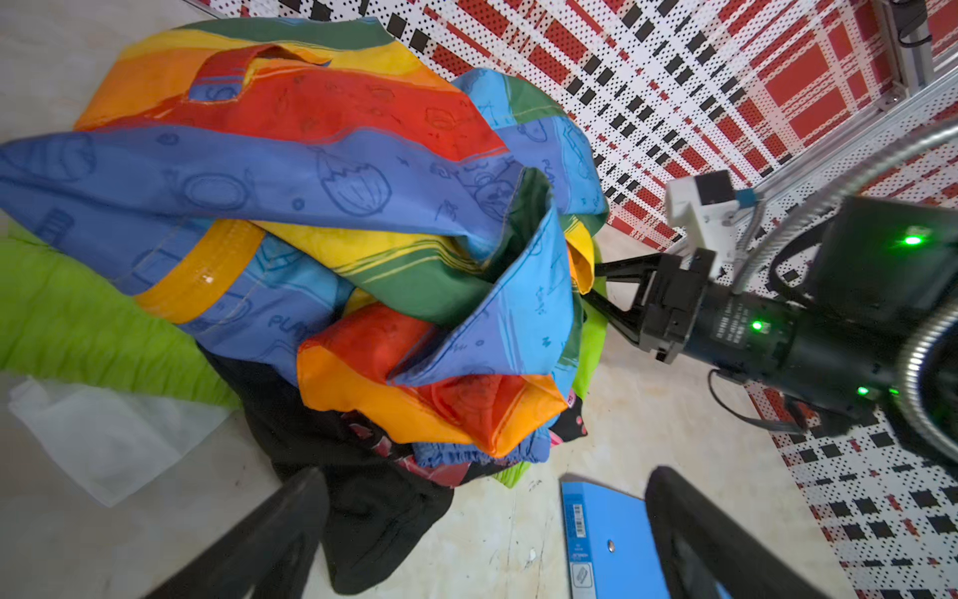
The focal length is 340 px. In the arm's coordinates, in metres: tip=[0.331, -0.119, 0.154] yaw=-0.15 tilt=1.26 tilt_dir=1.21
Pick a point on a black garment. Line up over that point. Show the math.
Black garment: pixel (372, 497)
Spot straight below the gripper: (348, 551)
Error right in the picture ≈ 0.006 m
Error up in the picture ≈ 0.022 m
Picture right, in the arm's axes = (cos(yaw), sin(yaw)) = (cos(-0.15), sin(-0.15)) = (0.989, -0.149)
Picture up, in the arm's axes = (-sin(yaw), cos(yaw)) = (0.149, 0.989)
Move = error right × picture right + error up × picture up = 0.006 × (0.989, -0.149) + 0.022 × (0.149, 0.989) = (0.009, 0.021) m
New position = tip + move = (0.331, -0.119) + (0.009, 0.021) = (0.340, -0.098) m
Distance to move = √(0.009² + 0.021²) = 0.023 m
Already lined up (within 0.02 m)? 0.023 ≥ 0.02, so no
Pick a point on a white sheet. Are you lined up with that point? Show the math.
White sheet: pixel (103, 440)
Spot straight below the gripper: (348, 551)
Error right in the picture ≈ -0.115 m
Error up in the picture ≈ 0.033 m
Picture right, in the arm's axes = (cos(yaw), sin(yaw)) = (cos(-0.15), sin(-0.15)) = (0.989, -0.149)
Picture up, in the arm's axes = (-sin(yaw), cos(yaw)) = (0.149, 0.989)
Move = error right × picture right + error up × picture up = -0.115 × (0.989, -0.149) + 0.033 × (0.149, 0.989) = (-0.109, 0.050) m
New position = tip + move = (0.331, -0.119) + (-0.109, 0.050) = (0.222, -0.069) m
Distance to move = √((-0.109)² + 0.050²) = 0.120 m
Lined up (within 0.02 m)? 0.120 ≥ 0.02, so no
